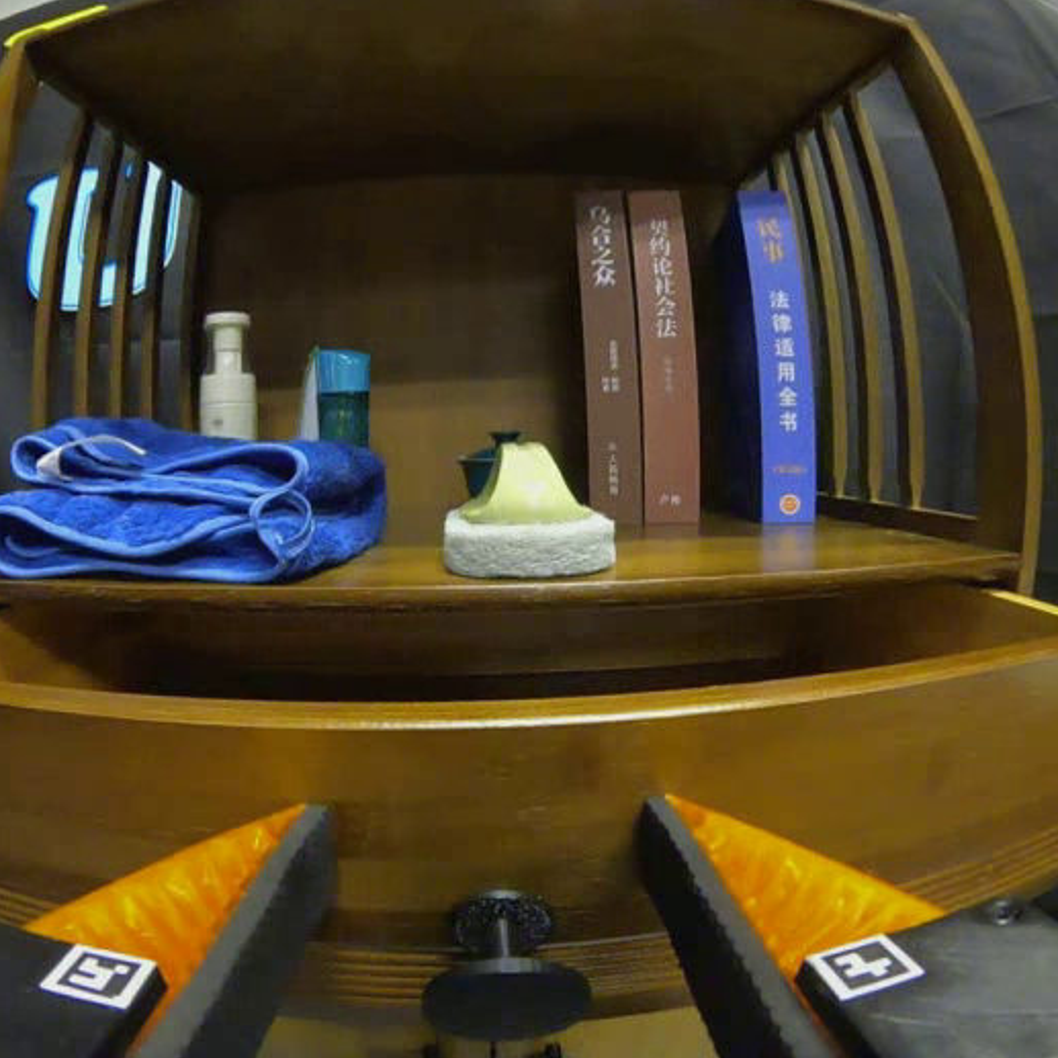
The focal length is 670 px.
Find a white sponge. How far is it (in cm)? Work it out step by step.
Location: (529, 543)
Endpoints: (453, 509), (594, 509)
Apparent size = 594 − 453 = 141 px
Actual size ≈ 6.1 cm
Distance = focal length × actual size / apparent size = 670 × 6.1 / 141 = 29.0 cm
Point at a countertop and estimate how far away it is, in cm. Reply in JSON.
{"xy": [758, 563], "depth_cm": 27.4}
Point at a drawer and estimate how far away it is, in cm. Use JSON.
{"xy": [490, 766], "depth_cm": 13.6}
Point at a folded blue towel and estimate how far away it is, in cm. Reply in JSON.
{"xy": [183, 504], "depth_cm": 26.7}
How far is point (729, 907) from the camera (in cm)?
9.1
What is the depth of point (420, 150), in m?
0.485
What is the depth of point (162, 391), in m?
0.503
